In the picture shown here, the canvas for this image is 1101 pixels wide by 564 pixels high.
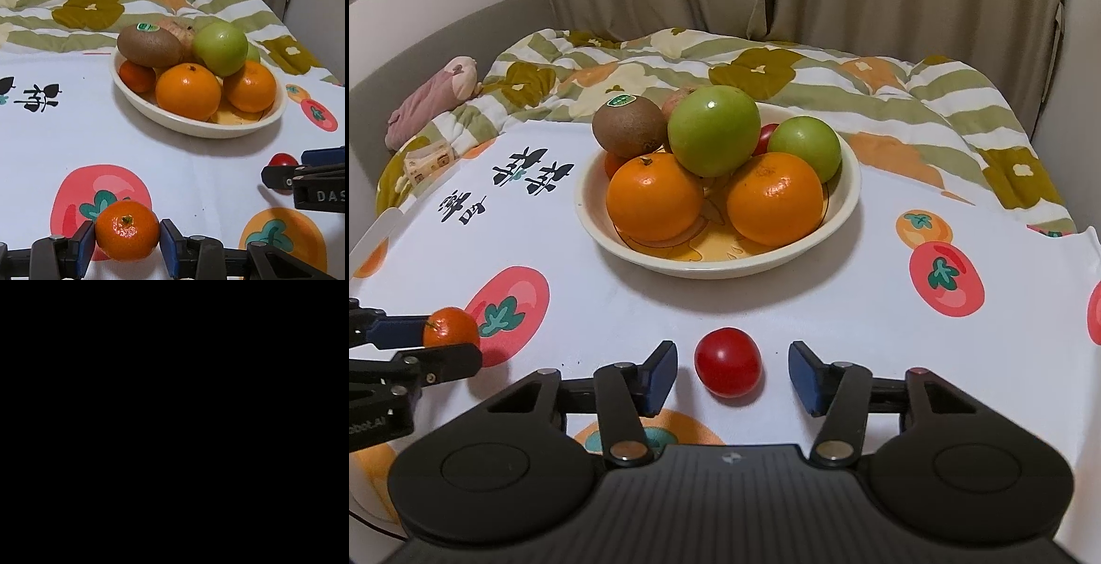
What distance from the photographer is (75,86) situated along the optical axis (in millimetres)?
302

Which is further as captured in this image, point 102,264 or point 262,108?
point 262,108

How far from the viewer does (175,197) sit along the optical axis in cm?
22.0

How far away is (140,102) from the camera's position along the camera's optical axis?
24.1 cm

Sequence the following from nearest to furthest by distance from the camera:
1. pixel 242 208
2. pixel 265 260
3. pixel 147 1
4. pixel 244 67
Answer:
pixel 265 260, pixel 242 208, pixel 244 67, pixel 147 1

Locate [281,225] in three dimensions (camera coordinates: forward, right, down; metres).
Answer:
(0.217, 0.096, 0.069)

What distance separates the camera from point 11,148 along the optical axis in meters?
0.23

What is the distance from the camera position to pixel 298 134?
0.30 m

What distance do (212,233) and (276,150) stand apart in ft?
0.41

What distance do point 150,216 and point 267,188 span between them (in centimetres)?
13.9

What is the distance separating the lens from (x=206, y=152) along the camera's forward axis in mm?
260

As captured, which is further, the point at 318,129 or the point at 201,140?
the point at 318,129

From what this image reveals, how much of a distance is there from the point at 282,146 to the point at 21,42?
0.75m

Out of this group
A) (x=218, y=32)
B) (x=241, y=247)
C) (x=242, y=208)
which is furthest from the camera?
(x=218, y=32)

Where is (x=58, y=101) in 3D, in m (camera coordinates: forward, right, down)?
(0.279, -0.122, -0.043)

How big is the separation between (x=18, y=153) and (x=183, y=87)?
0.531 feet

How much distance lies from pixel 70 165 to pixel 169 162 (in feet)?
0.28

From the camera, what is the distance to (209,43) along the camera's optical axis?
25.1 cm

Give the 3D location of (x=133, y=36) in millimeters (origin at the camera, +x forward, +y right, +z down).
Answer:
(246, -34, -98)

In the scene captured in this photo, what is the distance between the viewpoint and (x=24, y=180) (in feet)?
0.68

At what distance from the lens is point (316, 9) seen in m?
1.06

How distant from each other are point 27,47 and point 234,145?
0.69 meters

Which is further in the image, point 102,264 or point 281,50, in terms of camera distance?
point 281,50
